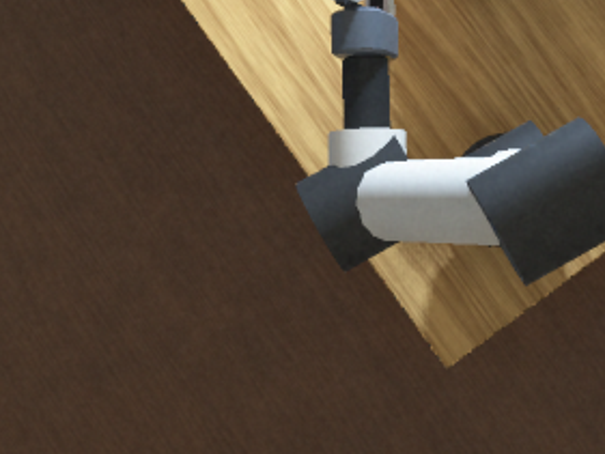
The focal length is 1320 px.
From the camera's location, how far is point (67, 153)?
7.964ft

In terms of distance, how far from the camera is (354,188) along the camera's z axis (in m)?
1.291

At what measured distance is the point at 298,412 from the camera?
92.25 inches

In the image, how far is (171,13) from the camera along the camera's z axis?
7.936 ft
